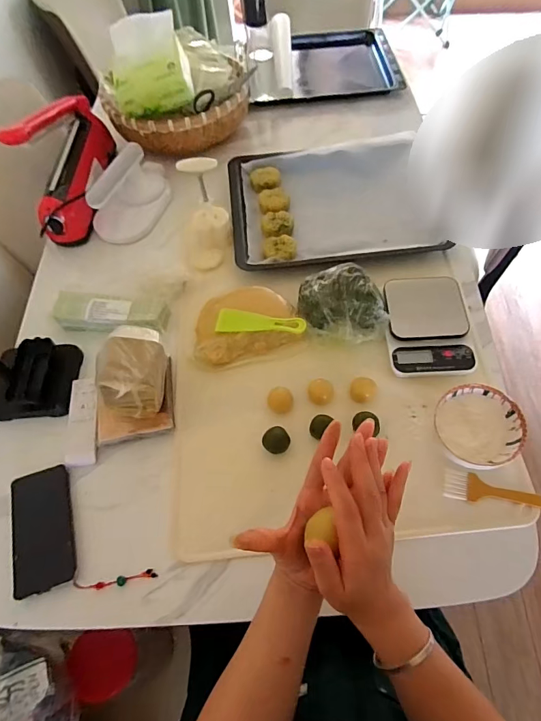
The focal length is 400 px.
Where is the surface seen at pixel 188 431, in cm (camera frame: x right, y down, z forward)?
(-11.8, 10.7, 58.3)

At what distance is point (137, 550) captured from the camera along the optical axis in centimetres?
50.3

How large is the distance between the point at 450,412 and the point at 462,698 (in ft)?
1.059

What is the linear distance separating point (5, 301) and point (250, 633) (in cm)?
75.3

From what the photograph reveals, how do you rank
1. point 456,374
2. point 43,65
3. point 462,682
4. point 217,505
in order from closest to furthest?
point 462,682 → point 217,505 → point 456,374 → point 43,65

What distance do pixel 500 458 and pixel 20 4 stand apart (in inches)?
61.98

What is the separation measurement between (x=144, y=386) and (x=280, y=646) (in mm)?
346

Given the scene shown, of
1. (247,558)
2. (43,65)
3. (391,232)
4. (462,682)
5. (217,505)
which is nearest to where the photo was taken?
(462,682)

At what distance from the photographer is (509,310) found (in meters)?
1.527

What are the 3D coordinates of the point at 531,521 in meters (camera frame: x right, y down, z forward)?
(0.337, 0.208, 0.465)

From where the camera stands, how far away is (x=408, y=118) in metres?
0.992

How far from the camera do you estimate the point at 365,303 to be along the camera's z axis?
611mm

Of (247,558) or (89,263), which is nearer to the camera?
(247,558)

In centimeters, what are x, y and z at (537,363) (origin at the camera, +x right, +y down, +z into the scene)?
(98.8, 1.7, 140.7)

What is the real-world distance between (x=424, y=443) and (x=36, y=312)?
684 millimetres

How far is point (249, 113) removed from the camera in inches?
40.92

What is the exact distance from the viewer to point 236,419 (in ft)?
1.931

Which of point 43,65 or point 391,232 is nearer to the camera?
point 391,232

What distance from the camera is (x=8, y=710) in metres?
0.430

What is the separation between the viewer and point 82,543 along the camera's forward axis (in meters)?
0.511

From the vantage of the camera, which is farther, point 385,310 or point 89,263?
point 89,263

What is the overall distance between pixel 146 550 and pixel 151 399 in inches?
8.14

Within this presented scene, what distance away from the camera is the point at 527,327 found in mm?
1479
